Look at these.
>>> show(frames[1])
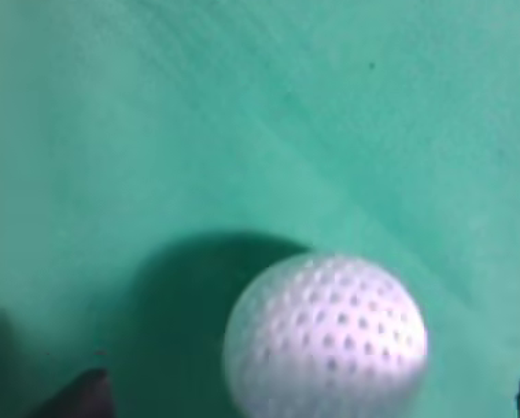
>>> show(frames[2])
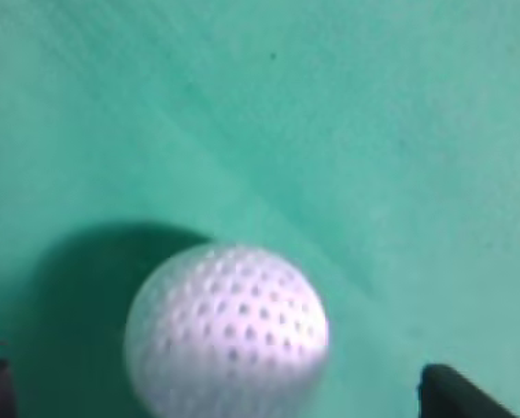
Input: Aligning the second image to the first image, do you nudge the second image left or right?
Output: Right.
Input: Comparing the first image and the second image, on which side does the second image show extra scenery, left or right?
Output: Right.
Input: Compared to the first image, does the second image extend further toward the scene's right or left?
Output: Right.
